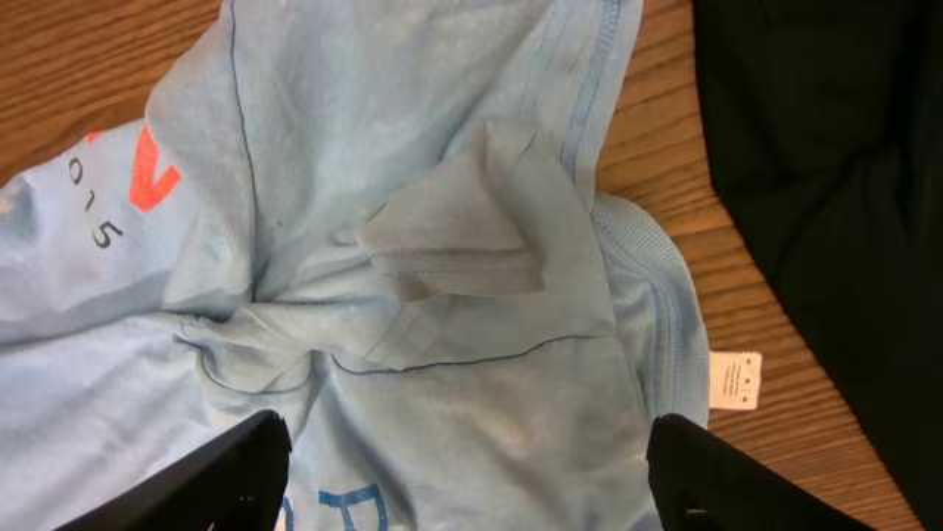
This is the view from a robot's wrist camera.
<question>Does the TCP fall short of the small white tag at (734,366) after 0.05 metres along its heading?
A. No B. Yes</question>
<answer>B</answer>
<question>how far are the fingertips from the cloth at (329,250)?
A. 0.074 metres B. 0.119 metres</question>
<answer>B</answer>
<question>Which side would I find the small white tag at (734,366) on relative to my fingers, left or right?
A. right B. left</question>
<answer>A</answer>
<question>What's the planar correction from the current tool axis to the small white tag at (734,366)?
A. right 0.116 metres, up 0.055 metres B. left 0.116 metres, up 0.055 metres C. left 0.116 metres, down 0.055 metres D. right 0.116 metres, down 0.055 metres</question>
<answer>D</answer>
